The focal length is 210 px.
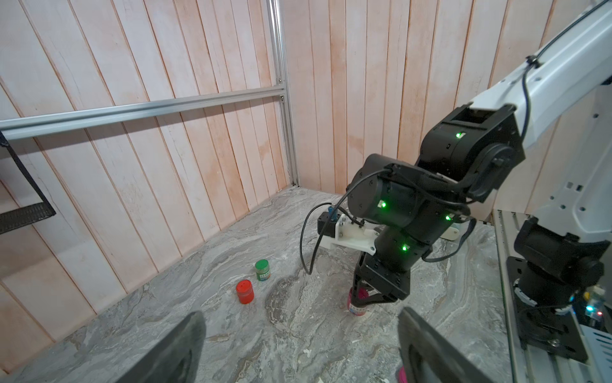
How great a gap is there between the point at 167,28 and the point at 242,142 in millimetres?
324

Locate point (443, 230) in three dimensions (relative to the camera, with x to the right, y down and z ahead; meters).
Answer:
(0.158, 0.035, 0.236)

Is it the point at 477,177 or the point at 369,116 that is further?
the point at 369,116

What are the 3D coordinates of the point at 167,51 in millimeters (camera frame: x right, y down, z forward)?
(-329, -334, 527)

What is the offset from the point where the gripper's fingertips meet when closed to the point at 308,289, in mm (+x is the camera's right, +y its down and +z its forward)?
(16, 138, 363)

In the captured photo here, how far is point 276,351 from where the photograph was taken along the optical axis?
362mm

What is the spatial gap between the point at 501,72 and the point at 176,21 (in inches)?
31.24

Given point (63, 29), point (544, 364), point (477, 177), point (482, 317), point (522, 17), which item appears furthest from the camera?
point (522, 17)

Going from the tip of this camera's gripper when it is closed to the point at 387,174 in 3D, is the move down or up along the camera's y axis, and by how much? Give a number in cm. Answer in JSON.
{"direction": "up", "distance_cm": 7.1}

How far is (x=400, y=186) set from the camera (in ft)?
0.714

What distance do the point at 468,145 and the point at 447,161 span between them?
2.3 centimetres

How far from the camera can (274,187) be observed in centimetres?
89.3

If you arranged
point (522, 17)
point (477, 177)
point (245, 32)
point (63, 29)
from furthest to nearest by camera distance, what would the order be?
1. point (245, 32)
2. point (522, 17)
3. point (63, 29)
4. point (477, 177)

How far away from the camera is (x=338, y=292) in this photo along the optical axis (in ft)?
1.458

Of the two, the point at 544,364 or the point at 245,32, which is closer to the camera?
the point at 544,364

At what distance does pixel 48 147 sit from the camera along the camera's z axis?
402 mm

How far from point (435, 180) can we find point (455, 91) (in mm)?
502

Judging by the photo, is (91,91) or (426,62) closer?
(91,91)

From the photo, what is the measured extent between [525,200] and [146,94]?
99.2 cm

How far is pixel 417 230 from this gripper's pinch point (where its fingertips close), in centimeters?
19.6

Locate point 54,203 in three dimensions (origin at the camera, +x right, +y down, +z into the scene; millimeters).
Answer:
(-484, 14, 420)

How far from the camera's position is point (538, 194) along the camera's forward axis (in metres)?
0.548

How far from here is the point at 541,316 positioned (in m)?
0.338

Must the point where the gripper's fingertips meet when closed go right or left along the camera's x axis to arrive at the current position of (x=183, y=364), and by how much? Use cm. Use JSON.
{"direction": "left", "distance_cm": 4.2}

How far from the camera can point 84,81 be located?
426 millimetres

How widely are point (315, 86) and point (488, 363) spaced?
778mm

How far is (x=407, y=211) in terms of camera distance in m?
0.222
